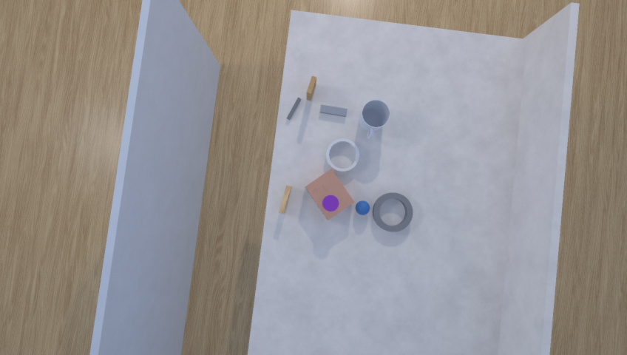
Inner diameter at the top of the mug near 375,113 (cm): 7.2 centimetres
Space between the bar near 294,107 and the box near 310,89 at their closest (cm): 1.5 centimetres
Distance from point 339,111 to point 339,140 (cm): 8.6 centimetres
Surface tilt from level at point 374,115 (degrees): 1°
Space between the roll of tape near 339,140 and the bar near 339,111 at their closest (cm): 6.5 centimetres
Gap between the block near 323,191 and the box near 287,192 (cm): 3.6 centimetres
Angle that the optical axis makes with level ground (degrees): 87°
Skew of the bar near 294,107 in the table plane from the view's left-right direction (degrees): 62°
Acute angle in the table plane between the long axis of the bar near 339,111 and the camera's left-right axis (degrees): 9°
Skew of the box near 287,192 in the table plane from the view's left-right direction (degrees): 74°
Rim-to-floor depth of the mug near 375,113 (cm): 8.5 centimetres
